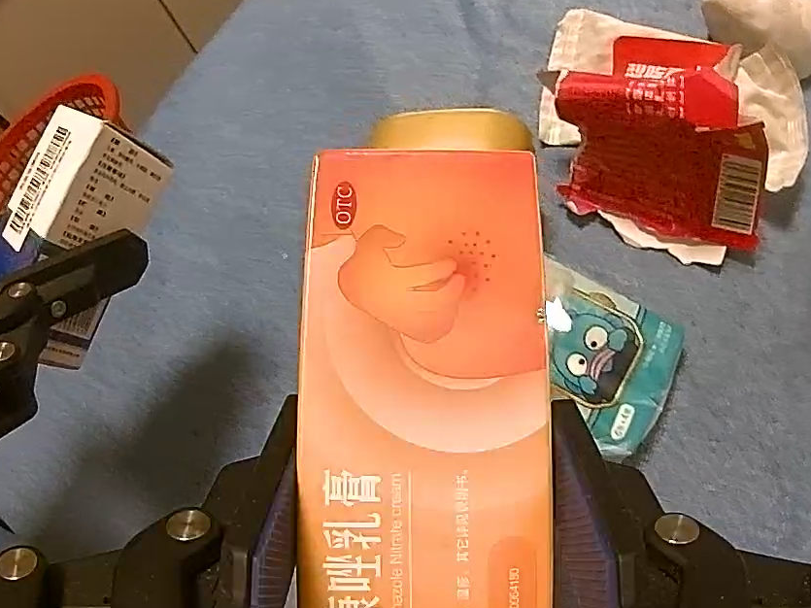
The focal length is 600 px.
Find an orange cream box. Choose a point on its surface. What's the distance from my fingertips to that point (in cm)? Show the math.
Where the fingertips would meet: pixel (429, 418), depth ~ 12.9 cm
Orange cream box: pixel (428, 393), depth ~ 10.4 cm
Forward = object depth - fingertip depth = 10.4 - 12.9 = -2.5 cm
Right of the fingertips ~ 0.0 cm
Down from the fingertips ~ -1.2 cm
Straight-line distance = sqrt(forward**2 + right**2 + down**2) = sqrt((-2.5)**2 + 0.0**2 + (-1.2)**2) = 2.8 cm
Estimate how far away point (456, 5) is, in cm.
33.6
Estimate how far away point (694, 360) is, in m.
0.20
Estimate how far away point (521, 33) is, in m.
0.31
